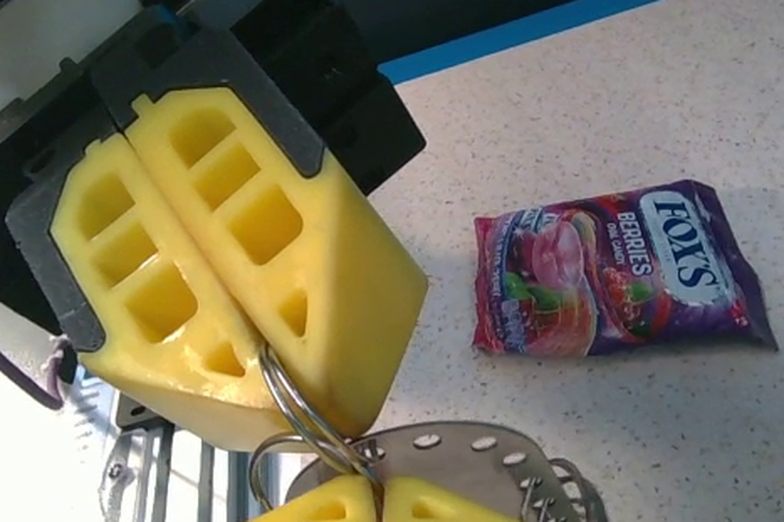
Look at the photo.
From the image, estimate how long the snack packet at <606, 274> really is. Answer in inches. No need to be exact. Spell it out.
six inches
